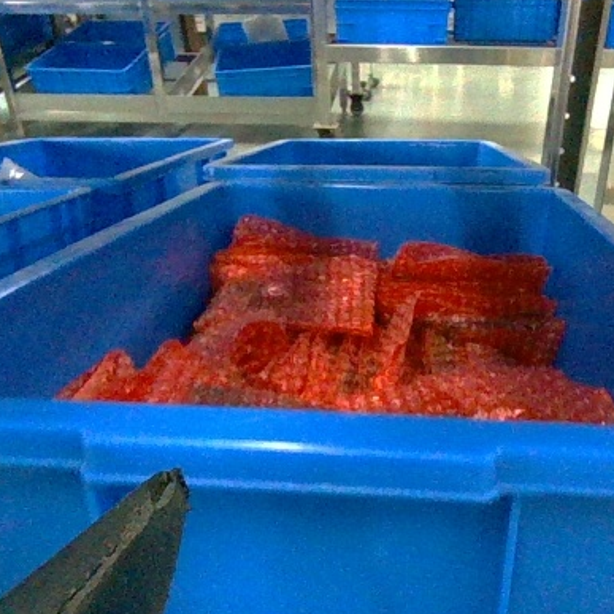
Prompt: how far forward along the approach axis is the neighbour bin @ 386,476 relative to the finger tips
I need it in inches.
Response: The neighbour bin @ 386,476 is 2.5 inches ahead.

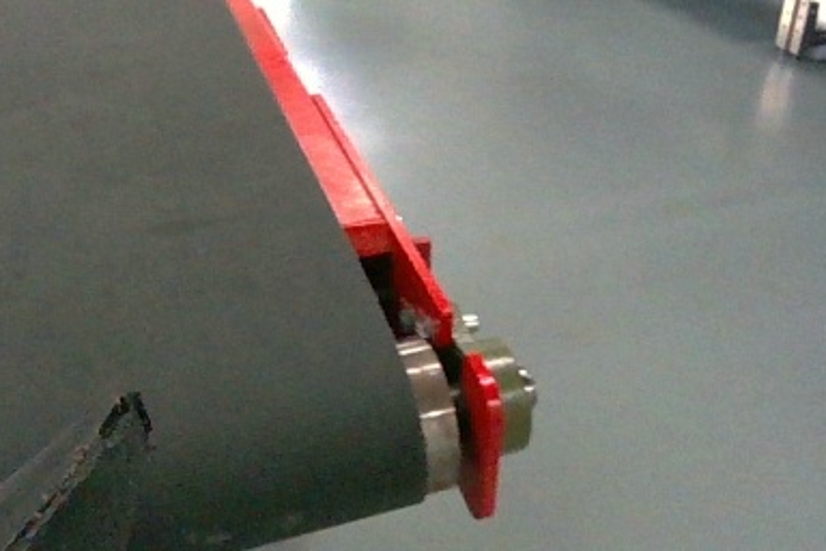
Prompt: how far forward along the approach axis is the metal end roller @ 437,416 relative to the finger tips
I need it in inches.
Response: The metal end roller @ 437,416 is 10.0 inches ahead.

